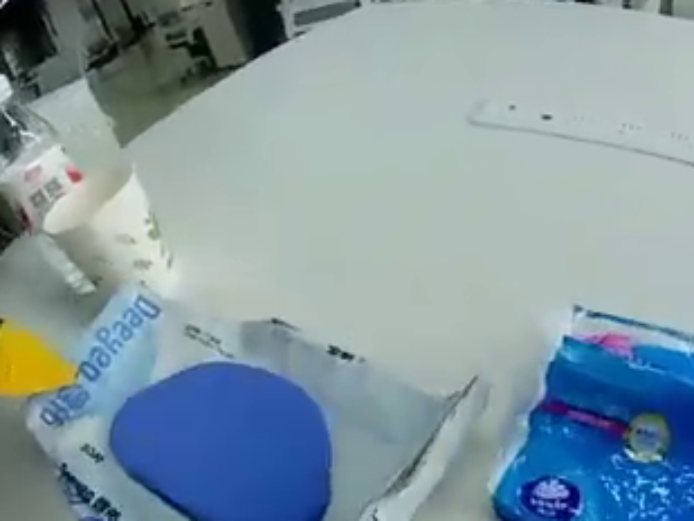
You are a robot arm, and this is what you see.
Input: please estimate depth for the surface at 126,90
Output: 4.219 m from the camera.
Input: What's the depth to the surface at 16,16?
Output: The camera is 3.687 m from the surface at 16,16.
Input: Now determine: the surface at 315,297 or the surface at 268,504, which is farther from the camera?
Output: I think the surface at 315,297.
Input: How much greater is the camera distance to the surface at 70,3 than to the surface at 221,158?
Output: Looks like 3.461 m.
